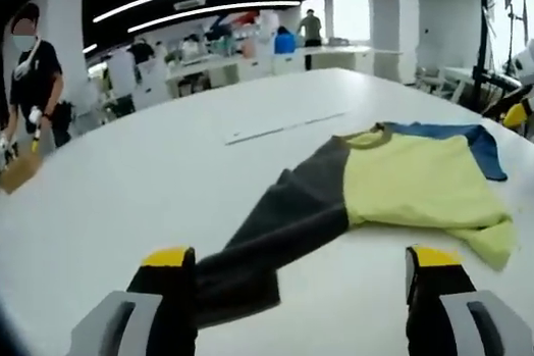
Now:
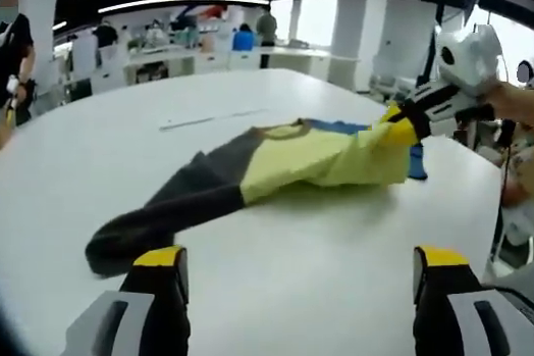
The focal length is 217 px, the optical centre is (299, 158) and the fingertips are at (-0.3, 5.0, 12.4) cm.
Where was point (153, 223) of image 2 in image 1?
[253, 262]
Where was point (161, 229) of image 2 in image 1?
[264, 267]
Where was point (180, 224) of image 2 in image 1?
[284, 259]
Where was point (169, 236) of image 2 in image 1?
[271, 273]
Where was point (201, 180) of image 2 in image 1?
[296, 202]
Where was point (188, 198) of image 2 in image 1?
[291, 228]
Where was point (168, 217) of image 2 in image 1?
[271, 253]
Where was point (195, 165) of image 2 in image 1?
[284, 186]
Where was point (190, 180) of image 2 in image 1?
[283, 204]
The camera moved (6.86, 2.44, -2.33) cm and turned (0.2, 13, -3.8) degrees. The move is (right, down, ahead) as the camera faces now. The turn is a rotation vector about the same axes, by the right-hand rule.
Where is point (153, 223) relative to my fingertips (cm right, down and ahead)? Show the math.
Same point in image 1: (253, 262)
Lens distortion: too large to triangulate
Depth by eye ≈ 18.2 cm
Right of the camera ≈ -15.3 cm
Down from the camera ≈ 6.8 cm
Offset = (right, down, depth) - fingertips = (-15.3, 6.8, 18.2) - (-0.3, 5.0, 12.4) = (-15.0, 1.8, 5.8) cm
Between the fingers? no
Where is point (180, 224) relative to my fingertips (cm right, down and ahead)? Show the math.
Same point in image 1: (284, 259)
Lens distortion: too large to triangulate
Depth by eye ≈ 20.2 cm
Right of the camera ≈ -12.8 cm
Down from the camera ≈ 7.2 cm
Offset = (right, down, depth) - fingertips = (-12.8, 7.2, 20.2) - (-0.3, 5.0, 12.4) = (-12.5, 2.2, 7.8) cm
Between the fingers? no
